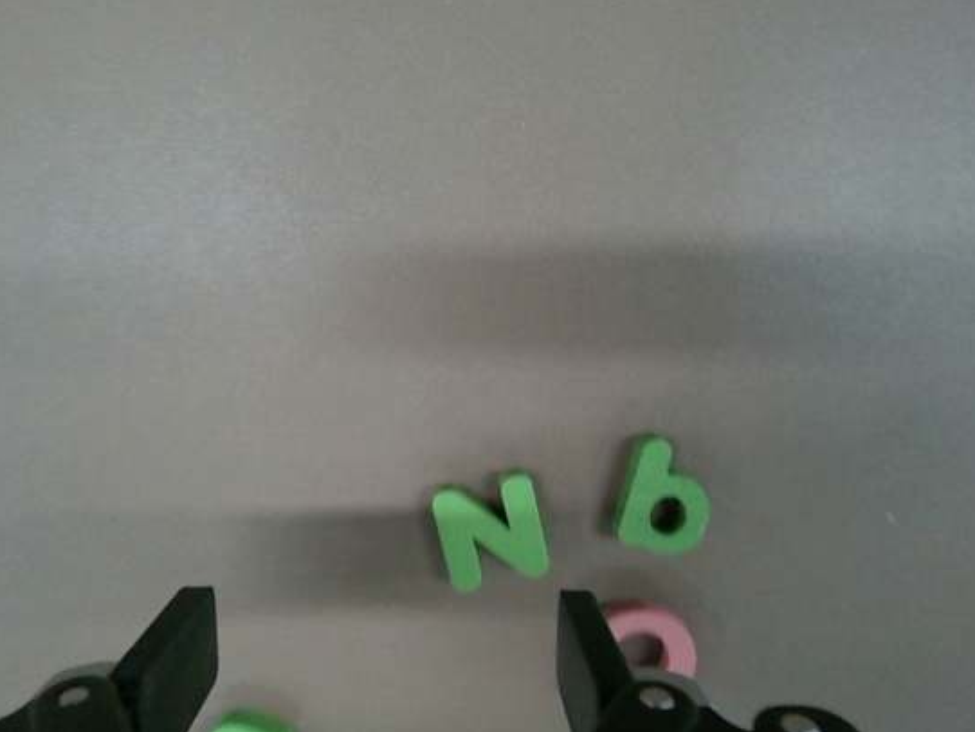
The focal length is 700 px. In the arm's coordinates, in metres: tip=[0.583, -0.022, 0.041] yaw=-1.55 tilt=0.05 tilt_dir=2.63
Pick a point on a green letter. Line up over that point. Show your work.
Green letter: pixel (465, 521)
Spot straight below the gripper: (400, 556)
Gap right in the image ≈ 0.020 m
Gap up in the image ≈ 0.013 m
Image right, in the arm's axes = (cos(yaw), sin(yaw)) = (cos(-1.55), sin(-1.55)) = (0.021, -1.000)
Image up, in the arm's axes = (-sin(yaw), cos(yaw)) = (1.000, 0.021)
Move = gap right · image right + gap up · image up = 0.020 · (0.021, -1.000) + 0.013 · (1.000, 0.021) = (0.013, -0.020) m
New position = tip + move = (0.583, -0.022) + (0.013, -0.020) = (0.596, -0.042) m
Length of the move = √(0.013² + (-0.020)²) = 0.024 m
Already lined up (within 0.02 m)? 0.024 ≥ 0.02, so no
